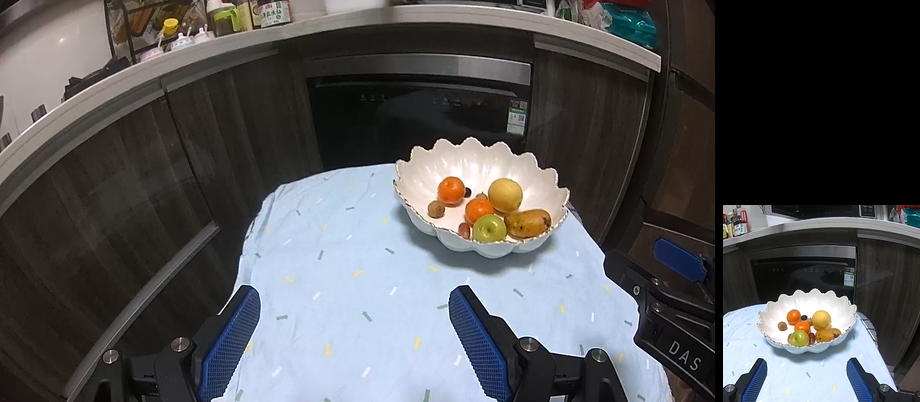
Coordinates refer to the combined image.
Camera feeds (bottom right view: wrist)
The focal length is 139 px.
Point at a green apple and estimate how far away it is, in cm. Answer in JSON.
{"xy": [799, 338], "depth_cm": 32.7}
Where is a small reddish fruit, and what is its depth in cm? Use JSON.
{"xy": [812, 337], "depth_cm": 36.3}
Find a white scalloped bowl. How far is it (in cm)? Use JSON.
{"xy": [807, 312], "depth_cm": 48.6}
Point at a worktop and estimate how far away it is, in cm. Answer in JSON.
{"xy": [795, 392], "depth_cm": 26.1}
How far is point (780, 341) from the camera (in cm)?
37.0
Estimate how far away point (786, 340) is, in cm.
38.0
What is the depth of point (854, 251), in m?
0.462
